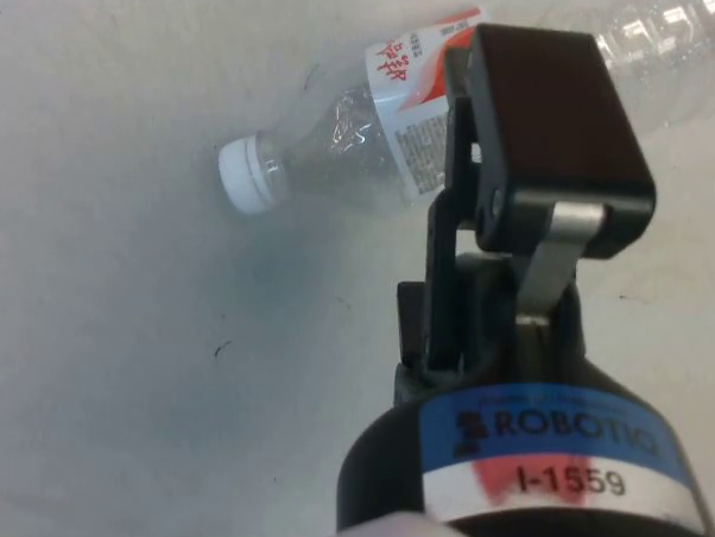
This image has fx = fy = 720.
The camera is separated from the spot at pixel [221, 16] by 30 centimetres.
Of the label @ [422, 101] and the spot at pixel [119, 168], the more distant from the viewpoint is the spot at pixel [119, 168].
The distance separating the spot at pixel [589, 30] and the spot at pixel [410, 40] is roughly 6 centimetres.
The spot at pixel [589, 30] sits 25 centimetres from the camera.
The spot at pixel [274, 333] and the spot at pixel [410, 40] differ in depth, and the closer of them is the spot at pixel [410, 40].
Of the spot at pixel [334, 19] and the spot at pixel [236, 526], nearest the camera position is the spot at pixel [334, 19].
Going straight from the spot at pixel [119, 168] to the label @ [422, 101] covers 16 centimetres.
